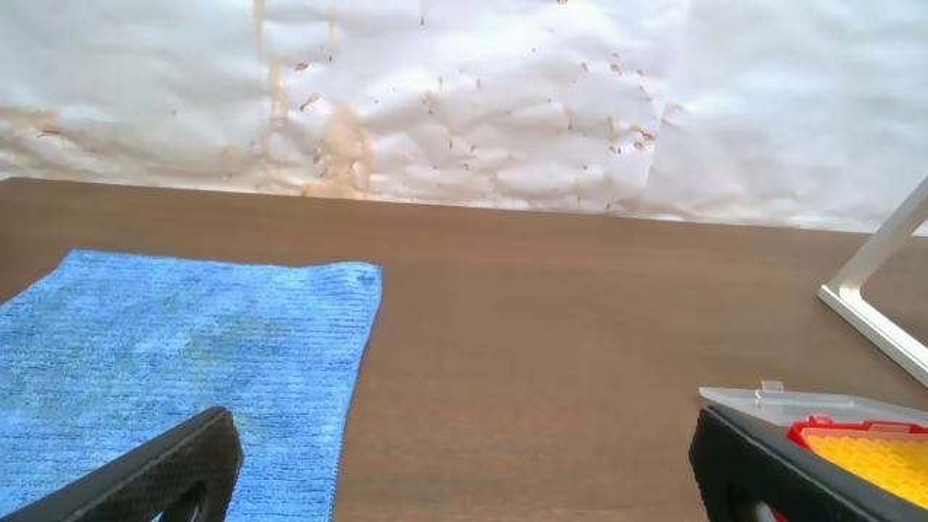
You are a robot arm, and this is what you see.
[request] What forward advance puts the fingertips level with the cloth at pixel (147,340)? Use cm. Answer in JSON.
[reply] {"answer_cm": 20.4}
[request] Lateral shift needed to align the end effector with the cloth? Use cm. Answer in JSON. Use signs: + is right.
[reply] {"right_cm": -24.7}
